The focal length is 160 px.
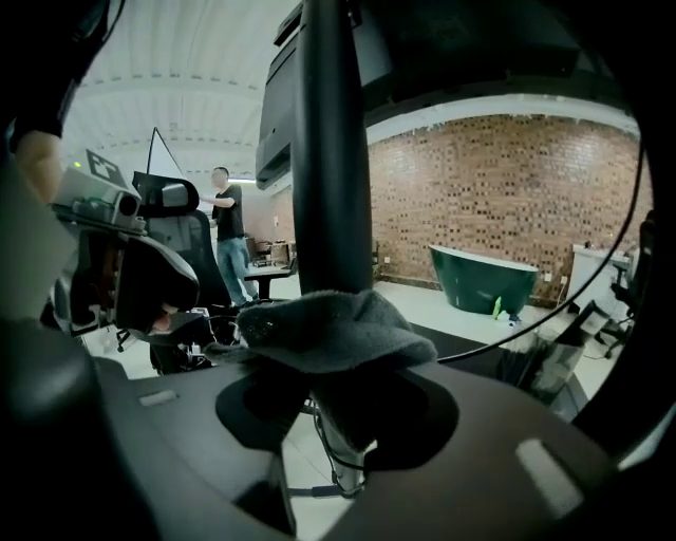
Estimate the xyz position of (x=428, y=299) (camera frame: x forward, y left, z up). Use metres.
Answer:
(1.905, -1.157, -0.372)

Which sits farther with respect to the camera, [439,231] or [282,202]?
[282,202]

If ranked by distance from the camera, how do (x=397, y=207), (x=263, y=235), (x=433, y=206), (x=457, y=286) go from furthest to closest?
(x=263, y=235) > (x=397, y=207) > (x=433, y=206) > (x=457, y=286)

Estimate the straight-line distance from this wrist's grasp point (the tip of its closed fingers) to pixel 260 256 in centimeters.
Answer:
583.0

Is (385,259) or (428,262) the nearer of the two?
(428,262)

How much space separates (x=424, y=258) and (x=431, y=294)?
54.2 centimetres

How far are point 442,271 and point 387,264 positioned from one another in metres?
1.074

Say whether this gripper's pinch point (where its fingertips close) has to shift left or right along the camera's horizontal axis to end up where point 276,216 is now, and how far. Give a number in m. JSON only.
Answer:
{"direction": "left", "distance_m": 2.123}

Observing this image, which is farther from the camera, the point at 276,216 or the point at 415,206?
the point at 276,216

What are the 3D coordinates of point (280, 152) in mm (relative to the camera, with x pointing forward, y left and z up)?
(294, 129, 261)

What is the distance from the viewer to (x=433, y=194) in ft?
6.319

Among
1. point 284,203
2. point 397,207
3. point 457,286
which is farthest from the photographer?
point 284,203

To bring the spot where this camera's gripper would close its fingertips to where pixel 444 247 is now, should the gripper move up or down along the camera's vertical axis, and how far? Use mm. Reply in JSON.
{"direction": "up", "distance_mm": 376}

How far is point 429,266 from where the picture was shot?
219.4 cm

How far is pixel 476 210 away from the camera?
1596 millimetres

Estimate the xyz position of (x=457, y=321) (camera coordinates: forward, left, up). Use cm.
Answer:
(131.9, -116.2, -49.8)

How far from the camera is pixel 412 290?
228.6cm

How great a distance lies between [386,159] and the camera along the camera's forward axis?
2.248 metres

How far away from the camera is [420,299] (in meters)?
1.925

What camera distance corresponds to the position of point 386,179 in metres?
2.329

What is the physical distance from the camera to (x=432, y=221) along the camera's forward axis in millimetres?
2020

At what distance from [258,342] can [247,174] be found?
5239 millimetres

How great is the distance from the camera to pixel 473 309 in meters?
1.387

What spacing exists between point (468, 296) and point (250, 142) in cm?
434.9

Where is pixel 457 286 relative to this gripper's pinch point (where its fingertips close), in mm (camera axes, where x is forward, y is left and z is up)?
(1376, -1279, -118)

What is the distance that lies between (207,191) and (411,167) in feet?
16.213

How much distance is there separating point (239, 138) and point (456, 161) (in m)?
3.698
